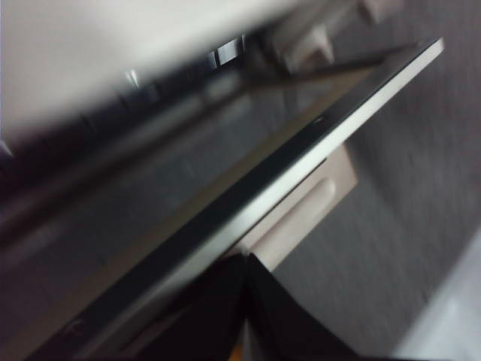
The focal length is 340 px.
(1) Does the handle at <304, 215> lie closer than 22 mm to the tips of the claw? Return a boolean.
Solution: False
